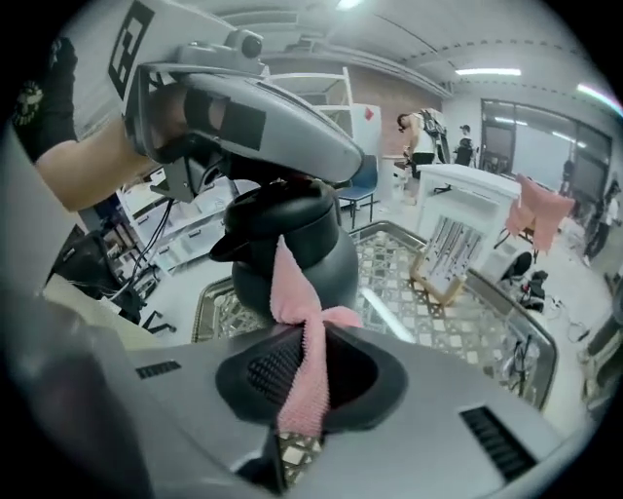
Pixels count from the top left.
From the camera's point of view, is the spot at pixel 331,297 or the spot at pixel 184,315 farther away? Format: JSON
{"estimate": "spot at pixel 184,315"}
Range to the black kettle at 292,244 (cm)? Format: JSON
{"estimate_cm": 9.6}
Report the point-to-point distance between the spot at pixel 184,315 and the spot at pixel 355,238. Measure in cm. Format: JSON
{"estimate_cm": 164.3}
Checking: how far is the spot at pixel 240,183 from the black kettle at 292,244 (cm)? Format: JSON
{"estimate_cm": 176.4}
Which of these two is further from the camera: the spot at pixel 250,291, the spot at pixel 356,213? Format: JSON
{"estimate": "spot at pixel 356,213"}
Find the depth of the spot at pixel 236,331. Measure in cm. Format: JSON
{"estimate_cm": 25.4}
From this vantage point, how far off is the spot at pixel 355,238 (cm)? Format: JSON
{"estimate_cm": 44.0}
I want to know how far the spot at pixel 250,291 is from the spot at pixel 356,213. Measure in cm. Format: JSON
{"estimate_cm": 223.7}
